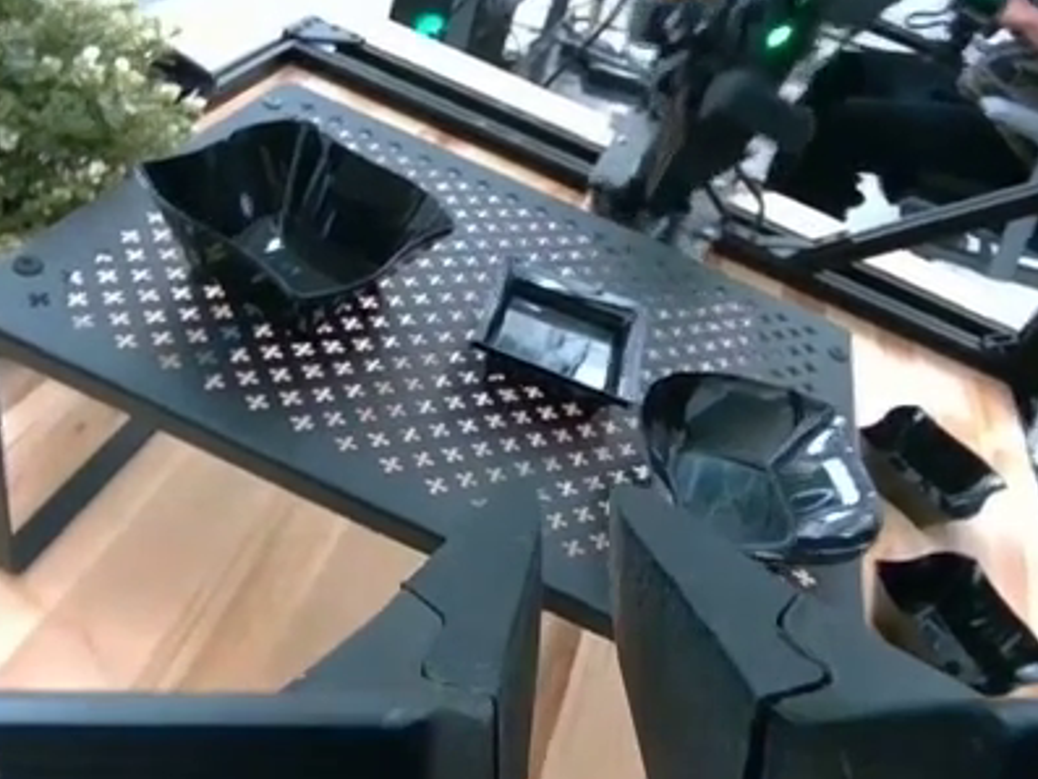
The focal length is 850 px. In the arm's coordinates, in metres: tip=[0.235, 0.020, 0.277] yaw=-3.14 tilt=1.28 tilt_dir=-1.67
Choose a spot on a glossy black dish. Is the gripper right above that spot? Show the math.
Glossy black dish: pixel (751, 448)
Going straight down, the gripper lands: below the picture
Offset right in the picture ~ 0.110 m
Offset up in the picture ~ 0.152 m
Picture right, in the arm's axes = (cos(yaw), sin(yaw)) = (cos(-3.14), sin(-3.14)) = (-1.000, -0.002)
Picture up, in the arm's axes = (-sin(yaw), cos(yaw)) = (0.002, -1.000)
Move = offset right * picture right + offset up * picture up = 0.110 * (-1.000, -0.002) + 0.152 * (0.002, -1.000) = (-0.110, -0.152) m
Goal = tip + move = (0.235, 0.020) + (-0.110, -0.152) = (0.125, -0.132) m
Distance to move = sqrt((-0.110)**2 + (-0.152)**2) = 0.188 m
Lined up (within 0.02 m)? 0.188 >= 0.02, so no
